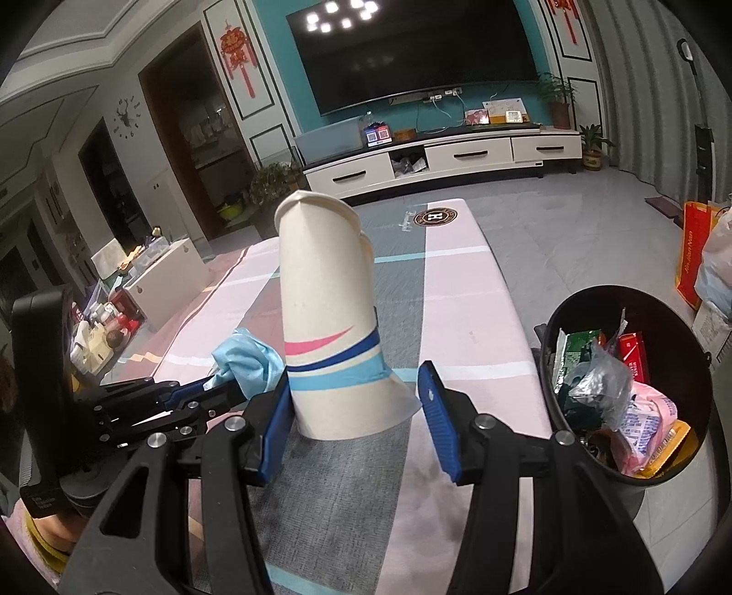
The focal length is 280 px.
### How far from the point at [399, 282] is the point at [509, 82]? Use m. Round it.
2.09 meters.

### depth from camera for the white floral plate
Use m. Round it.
Not in the image.

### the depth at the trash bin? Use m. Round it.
0.21 meters.

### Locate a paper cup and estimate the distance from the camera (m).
[325, 293], 0.09 meters

